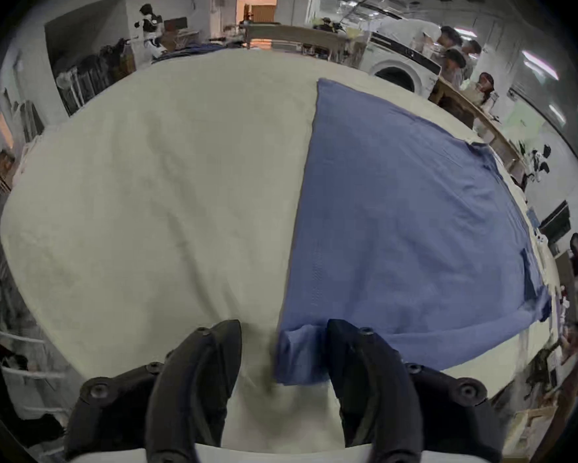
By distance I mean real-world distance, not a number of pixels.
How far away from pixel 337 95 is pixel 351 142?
0.16 m

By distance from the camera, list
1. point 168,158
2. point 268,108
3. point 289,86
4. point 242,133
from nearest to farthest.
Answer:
point 168,158, point 242,133, point 268,108, point 289,86

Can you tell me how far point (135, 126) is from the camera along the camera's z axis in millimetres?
172

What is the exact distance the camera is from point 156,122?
0.579 feet

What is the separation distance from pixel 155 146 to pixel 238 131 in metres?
0.09

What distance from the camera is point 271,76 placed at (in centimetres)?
29.1

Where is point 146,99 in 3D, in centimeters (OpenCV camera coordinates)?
(-25.2, -24.4, 21.7)

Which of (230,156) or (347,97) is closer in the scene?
(230,156)

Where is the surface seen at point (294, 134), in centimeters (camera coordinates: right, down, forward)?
(0.7, -10.5, 18.6)

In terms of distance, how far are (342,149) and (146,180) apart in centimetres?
20.2

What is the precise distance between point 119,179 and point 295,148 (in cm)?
18.1

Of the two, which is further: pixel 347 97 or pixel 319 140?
pixel 347 97

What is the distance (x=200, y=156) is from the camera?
15.3 cm

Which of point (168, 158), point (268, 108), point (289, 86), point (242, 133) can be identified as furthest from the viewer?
point (289, 86)

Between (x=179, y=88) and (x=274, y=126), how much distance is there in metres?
0.24

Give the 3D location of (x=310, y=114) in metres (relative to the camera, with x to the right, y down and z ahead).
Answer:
(0.030, -0.153, 0.216)

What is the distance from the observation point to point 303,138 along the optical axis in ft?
0.61

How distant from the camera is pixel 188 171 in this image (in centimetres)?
14.5

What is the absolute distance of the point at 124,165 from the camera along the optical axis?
0.453 ft

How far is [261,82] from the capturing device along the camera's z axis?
0.27 meters

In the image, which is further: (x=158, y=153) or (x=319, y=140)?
(x=319, y=140)

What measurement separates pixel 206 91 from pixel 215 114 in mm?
99

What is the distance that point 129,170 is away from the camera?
0.452 feet
